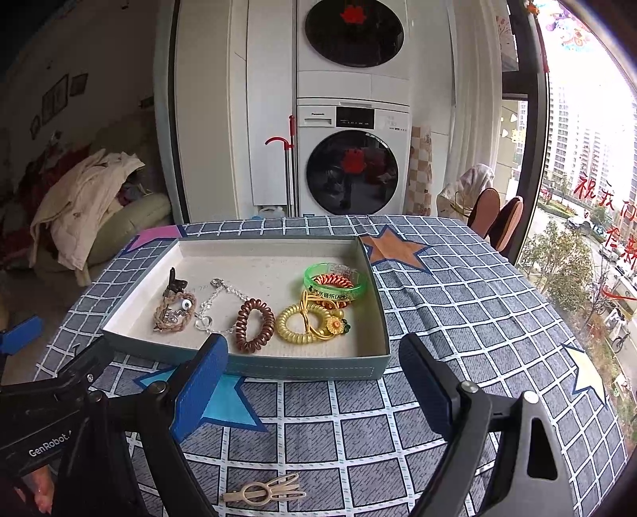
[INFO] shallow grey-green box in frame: Yes
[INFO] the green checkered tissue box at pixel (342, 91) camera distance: Not in this picture
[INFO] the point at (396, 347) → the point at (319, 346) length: 76 mm
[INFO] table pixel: (458, 318)
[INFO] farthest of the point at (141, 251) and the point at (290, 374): The point at (141, 251)
